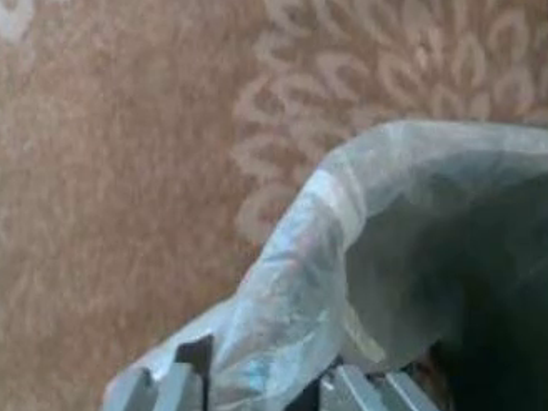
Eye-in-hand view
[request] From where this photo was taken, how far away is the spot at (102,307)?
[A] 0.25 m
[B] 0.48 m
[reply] [B]
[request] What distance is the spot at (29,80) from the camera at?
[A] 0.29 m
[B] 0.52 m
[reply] [B]
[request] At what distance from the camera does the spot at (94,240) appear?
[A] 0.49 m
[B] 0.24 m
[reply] [A]
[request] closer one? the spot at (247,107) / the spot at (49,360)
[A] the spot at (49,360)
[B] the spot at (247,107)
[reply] [A]
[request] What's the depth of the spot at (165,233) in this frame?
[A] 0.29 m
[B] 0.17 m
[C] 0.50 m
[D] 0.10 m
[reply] [C]
